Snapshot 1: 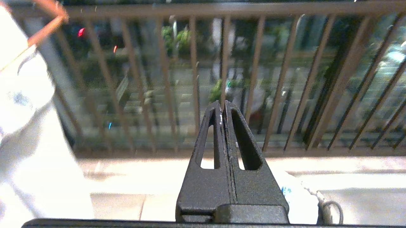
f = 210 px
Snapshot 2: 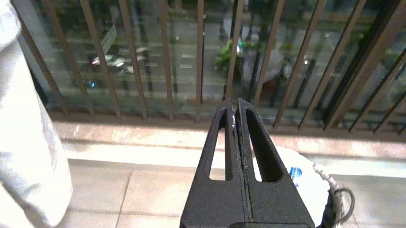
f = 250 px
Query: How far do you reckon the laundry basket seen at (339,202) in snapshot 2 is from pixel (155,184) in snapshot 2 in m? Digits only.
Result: 0.85
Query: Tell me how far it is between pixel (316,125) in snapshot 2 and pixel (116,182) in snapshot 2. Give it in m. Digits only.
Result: 1.05
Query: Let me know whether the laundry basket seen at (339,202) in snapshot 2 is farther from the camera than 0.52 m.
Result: yep
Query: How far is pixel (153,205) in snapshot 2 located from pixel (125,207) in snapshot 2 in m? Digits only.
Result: 0.13
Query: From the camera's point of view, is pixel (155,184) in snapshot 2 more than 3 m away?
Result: nope
